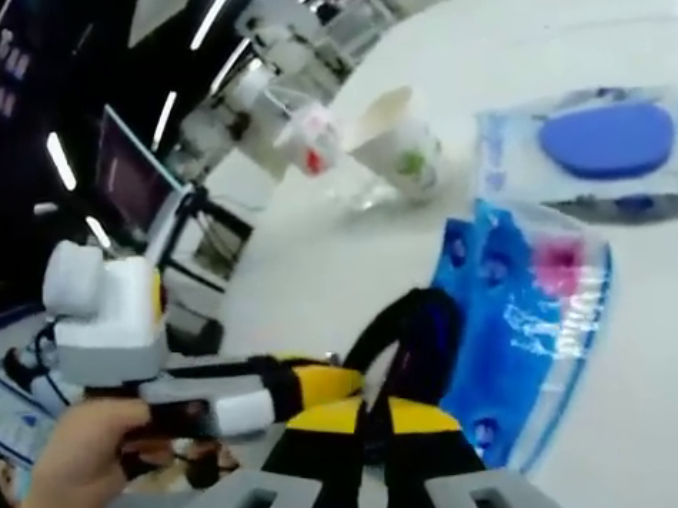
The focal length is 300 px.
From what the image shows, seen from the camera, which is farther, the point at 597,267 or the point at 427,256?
the point at 427,256

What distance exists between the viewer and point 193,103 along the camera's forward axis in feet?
13.743

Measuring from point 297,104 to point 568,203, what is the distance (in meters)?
0.224

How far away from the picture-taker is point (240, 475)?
57 millimetres

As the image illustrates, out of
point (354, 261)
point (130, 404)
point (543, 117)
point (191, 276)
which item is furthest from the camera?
point (191, 276)

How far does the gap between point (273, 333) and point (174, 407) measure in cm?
20.0

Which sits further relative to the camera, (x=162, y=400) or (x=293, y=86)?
(x=293, y=86)

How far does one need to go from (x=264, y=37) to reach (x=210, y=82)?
1932 mm

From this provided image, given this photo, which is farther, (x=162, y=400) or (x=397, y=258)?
(x=397, y=258)

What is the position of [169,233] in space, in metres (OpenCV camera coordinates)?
(-0.293, -0.038, 0.461)

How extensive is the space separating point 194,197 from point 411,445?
555 mm

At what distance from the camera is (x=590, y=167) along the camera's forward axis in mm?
132

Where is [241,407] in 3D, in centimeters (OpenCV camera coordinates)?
(-4.9, 7.3, 12.8)

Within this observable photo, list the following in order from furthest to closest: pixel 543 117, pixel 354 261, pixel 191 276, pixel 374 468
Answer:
1. pixel 191 276
2. pixel 354 261
3. pixel 543 117
4. pixel 374 468

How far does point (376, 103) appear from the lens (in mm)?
236

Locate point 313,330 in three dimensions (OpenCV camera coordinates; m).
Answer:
(-0.024, 0.069, 0.269)

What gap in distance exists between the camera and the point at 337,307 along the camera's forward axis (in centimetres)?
26.1

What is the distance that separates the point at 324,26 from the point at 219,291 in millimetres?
2454

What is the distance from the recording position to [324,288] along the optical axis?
29.0 cm

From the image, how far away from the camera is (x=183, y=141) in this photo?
4424 millimetres

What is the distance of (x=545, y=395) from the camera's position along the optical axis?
10.6 centimetres

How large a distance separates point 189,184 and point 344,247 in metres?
0.362

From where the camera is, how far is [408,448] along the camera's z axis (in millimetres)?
71
